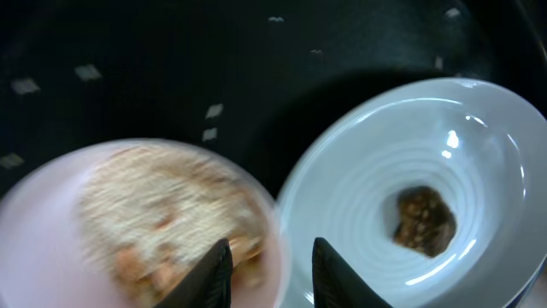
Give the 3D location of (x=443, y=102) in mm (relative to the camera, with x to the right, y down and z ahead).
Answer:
(100, -31, 162)

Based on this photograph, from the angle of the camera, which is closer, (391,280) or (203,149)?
(203,149)

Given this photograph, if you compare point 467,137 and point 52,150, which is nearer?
point 52,150

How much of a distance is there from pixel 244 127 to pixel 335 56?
2.45 inches

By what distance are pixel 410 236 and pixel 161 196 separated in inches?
6.07

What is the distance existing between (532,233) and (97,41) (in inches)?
11.01

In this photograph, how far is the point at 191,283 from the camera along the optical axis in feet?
0.211

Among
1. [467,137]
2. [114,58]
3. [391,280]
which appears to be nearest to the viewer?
[114,58]

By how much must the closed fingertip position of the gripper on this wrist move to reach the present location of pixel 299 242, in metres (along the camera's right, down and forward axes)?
(0.017, 0.022, 0.082)

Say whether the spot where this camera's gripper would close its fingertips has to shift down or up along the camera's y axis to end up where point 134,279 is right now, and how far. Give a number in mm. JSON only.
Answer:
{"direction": "down", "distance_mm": 34}

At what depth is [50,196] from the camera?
132mm

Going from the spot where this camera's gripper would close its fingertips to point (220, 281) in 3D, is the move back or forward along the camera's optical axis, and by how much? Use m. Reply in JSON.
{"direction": "back", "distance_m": 0.020}

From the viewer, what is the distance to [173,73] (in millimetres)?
140

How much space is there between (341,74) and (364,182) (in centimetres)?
6.7

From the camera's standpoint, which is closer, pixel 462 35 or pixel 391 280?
pixel 462 35

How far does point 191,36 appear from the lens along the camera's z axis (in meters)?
0.136

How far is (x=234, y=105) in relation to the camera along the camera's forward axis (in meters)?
0.148

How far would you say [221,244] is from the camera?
0.087 meters

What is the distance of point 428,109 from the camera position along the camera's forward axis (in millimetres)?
163

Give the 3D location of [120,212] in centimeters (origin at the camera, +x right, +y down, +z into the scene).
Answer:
(-7.8, 2.9, 14.0)

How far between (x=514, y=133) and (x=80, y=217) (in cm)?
24.8

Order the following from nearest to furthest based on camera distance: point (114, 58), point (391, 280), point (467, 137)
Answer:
point (114, 58) < point (467, 137) < point (391, 280)

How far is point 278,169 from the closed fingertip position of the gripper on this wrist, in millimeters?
72

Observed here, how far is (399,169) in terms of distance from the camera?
0.172 meters

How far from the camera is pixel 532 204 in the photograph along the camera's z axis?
0.177 metres

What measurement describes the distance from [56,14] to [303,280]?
0.653 feet

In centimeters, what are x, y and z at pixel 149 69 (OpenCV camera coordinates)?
(-6.2, -4.2, 13.8)
